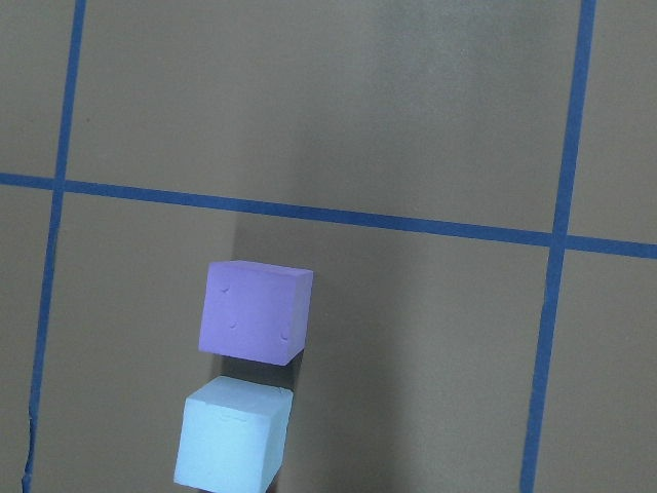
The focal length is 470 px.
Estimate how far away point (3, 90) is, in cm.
41.3
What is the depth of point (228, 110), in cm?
38.1
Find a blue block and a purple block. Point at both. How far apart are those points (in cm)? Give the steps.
Blue block: pixel (230, 434), depth ≈ 31.3 cm
Purple block: pixel (256, 311), depth ≈ 31.4 cm
Gap across the image ≈ 8.3 cm
Depth gap = 31.4 − 31.3 = 0.1 cm
Total distance = √(gap across the image² + depth gap²) = √(8.3² + 0.1²) = 8.3 cm
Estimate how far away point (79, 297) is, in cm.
40.1
